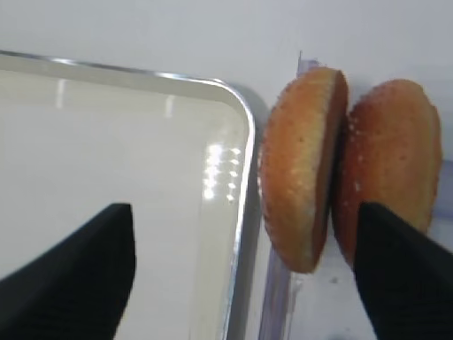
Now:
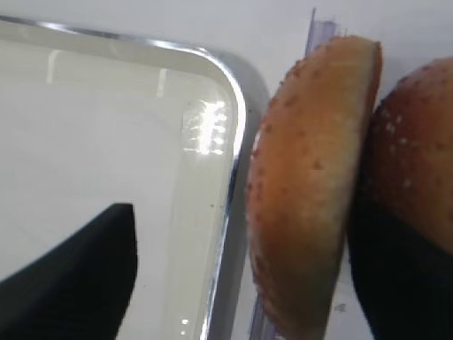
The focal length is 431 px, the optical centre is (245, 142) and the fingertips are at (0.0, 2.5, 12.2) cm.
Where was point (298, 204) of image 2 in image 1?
[290, 163]
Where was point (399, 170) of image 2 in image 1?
[355, 150]
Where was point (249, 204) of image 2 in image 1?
[261, 172]
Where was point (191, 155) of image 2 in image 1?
[213, 164]
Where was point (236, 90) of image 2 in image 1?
[247, 111]
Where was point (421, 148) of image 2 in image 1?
[368, 135]
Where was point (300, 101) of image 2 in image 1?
[289, 104]
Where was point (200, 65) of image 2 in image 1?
[218, 93]
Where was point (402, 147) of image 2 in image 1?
[357, 136]
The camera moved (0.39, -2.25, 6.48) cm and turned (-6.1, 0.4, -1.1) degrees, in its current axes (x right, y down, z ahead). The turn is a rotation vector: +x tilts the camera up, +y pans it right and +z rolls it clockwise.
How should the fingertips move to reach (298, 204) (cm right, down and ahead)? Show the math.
Match in image 1: (290, 163)
Lens distortion: small
Corrected for the turn = (290, 163) rotated by (6.1, -0.4, 1.1) degrees = (287, 118)
Shift in y = 118 - 204 = -86 px
Pixels from centre = 118 - 142 = -24 px
Depth = (focal length * move down - pixels from centre * move ahead) / shift = (431 * (-2.25) - (-24) * 6.48) / (-86) = (-969.75 - (-155.52)) / (-86) = -814.23 / (-86) = 9.5 cm
Right of the camera = (x - centre x) * depth / focal length = (298 - 245) * 9.5 / 431 = 1.2 cm
Down from the camera = (y - centre y) * depth / focal length = (204 - 142) * 9.5 / 431 = 1.4 cm
From the fingertips = (right, down, depth) - fingertips = (1.2, 1.4, 9.5) - (0.0, 2.5, 12.2) = (1.2, -1.1, -2.7) cm
Would the fingertips close on that exact spot? no
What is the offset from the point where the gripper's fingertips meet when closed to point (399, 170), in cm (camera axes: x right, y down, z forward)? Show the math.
Match in image 1: (355, 150)
Lens distortion: small
Corrected for the turn = (355, 150) rotated by (6.1, -0.4, 1.1) degrees = (352, 106)
Shift in y = 106 - 170 = -64 px
Pixels from centre = 106 - 142 = -36 px
Depth = (focal length * move down - pixels from centre * move ahead) / shift = (431 * (-2.25) - (-36) * 6.48) / (-64) = (-969.75 - (-233.28)) / (-64) = -736.47 / (-64) = 11.5 cm
Right of the camera = (x - centre x) * depth / focal length = (399 - 245) * 11.5 / 431 = 4.1 cm
Down from the camera = (y - centre y) * depth / focal length = (170 - 142) * 11.5 / 431 = 0.7 cm
From the fingertips = (right, down, depth) - fingertips = (4.1, 0.7, 11.5) - (0.0, 2.5, 12.2) = (4.1, -1.8, -0.7) cm
Would the fingertips close on that exact spot? no
